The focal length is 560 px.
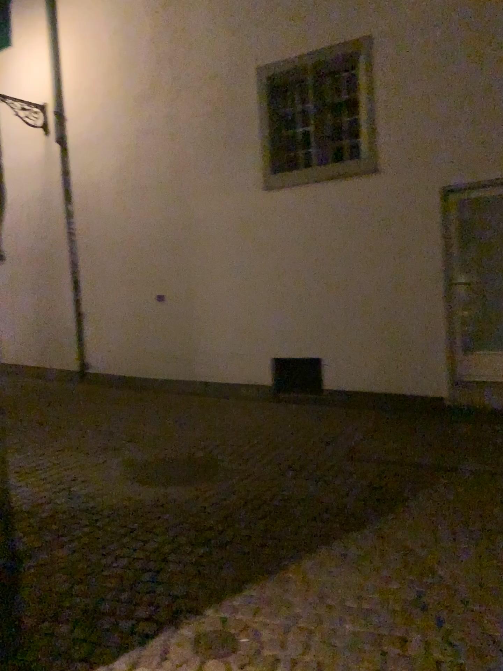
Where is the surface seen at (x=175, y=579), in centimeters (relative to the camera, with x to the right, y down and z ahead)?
(-37, 125, 277)

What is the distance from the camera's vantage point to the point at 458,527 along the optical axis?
3.26 metres

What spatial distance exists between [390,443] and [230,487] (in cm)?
150

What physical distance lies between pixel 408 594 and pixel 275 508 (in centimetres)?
118

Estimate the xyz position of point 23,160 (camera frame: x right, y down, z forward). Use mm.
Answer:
(-1103, -818, 2713)

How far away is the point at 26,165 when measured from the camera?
2730 mm

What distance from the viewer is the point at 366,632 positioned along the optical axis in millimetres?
2330

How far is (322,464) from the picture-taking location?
441 cm

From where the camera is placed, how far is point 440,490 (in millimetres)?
3758

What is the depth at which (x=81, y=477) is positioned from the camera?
13.7 ft

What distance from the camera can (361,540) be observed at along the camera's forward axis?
3146mm

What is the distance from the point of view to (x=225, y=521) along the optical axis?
343 cm

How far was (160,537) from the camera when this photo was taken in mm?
3225

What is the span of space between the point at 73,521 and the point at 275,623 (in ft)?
5.21

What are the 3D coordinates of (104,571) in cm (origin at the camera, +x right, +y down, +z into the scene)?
(-74, 124, 285)

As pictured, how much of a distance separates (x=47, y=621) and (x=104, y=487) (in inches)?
61.6
